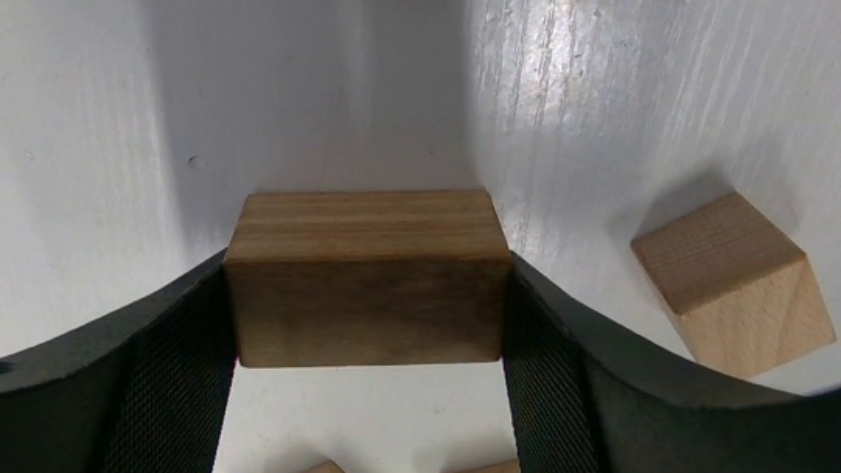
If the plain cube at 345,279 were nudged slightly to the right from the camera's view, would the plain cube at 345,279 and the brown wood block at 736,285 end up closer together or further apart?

Closer together

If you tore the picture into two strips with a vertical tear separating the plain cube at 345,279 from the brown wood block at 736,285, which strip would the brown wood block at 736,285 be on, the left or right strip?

Right

